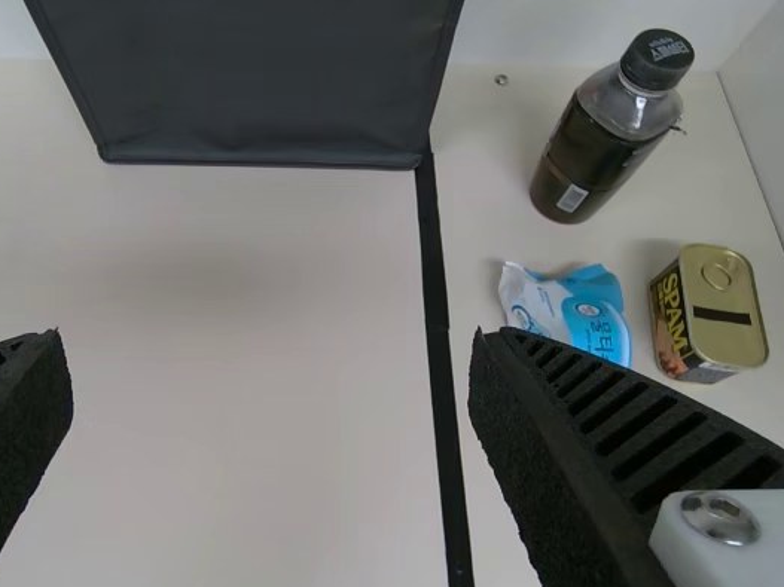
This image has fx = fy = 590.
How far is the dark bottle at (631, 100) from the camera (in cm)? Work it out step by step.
Actual span ≈ 16.7 cm
Edge pixels: (537, 209), (684, 39)
Apparent span = √((684 - 537)² + (209 - 39)²) = 225 px
Depth = focal length · actual span / apparent span = 590 · 16.7 / 225 = 43.8 cm
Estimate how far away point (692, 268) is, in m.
0.45
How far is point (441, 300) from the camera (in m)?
0.48
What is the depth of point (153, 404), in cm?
44.1
